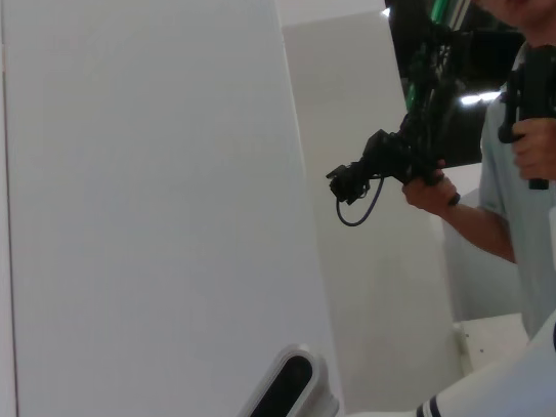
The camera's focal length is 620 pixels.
[request] Estimate the real-world distance between the spot at pixel x=300, y=204 and the person at x=547, y=155. Give it in centimetres.
[reply] About 35.2 cm
[request] Estimate the real-world distance between the spot at pixel x=381, y=72 and the spot at pixel x=117, y=248. Give it in centimetres.
[reply] About 136.7 cm
[request] Estimate the real-world distance between the spot at pixel x=410, y=225 and the spot at pixel x=113, y=178. Give it in centimetres.
[reply] About 117.2 cm
